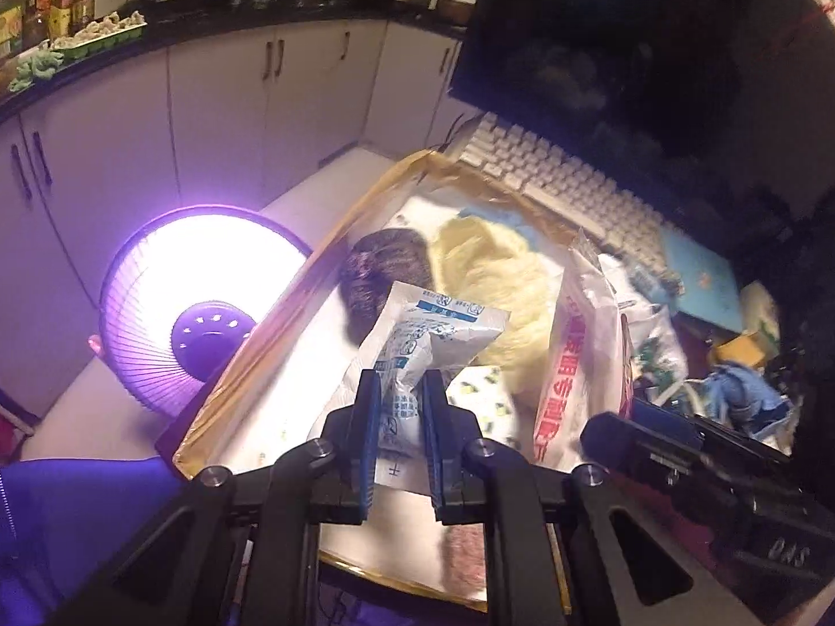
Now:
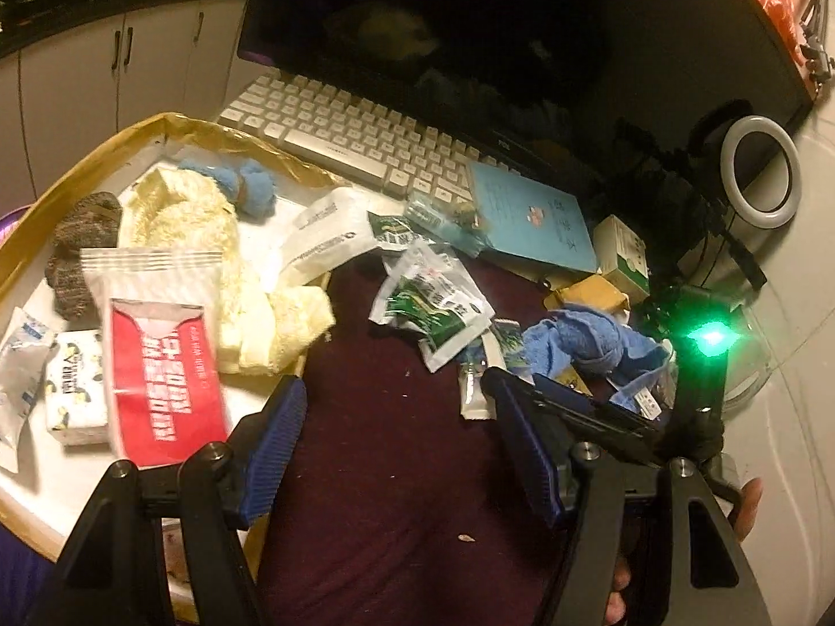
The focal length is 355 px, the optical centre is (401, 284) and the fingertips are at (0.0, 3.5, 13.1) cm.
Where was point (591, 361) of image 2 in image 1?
[739, 409]
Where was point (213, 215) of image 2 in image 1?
[539, 274]
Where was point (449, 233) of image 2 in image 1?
[658, 297]
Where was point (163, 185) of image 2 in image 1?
[488, 237]
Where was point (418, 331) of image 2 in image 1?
[650, 381]
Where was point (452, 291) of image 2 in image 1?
[665, 347]
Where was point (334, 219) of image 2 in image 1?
[606, 286]
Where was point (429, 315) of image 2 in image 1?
[656, 366]
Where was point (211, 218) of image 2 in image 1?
[538, 276]
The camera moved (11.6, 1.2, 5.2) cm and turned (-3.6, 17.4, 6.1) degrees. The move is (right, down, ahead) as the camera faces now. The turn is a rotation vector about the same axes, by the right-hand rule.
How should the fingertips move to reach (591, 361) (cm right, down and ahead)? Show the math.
Same point in image 1: (739, 409)
Lens distortion: too large to triangulate
Estimated depth: about 27.2 cm
Right of the camera: about 16.5 cm
Down from the camera: about 6.7 cm
From the fingertips = (right, down, depth) - fingertips = (16.5, 6.7, 27.2) - (0.0, 3.5, 13.1) = (16.5, 3.2, 14.1) cm
Between the fingers? no
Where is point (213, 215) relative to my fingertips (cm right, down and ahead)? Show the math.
Same point in image 1: (539, 274)
Lens distortion: too large to triangulate
Estimated depth: about 16.5 cm
Right of the camera: about -9.9 cm
Down from the camera: about -3.6 cm
From the fingertips = (right, down, depth) - fingertips = (-9.9, -3.6, 16.5) - (0.0, 3.5, 13.1) = (-9.9, -7.1, 3.4) cm
Between the fingers? no
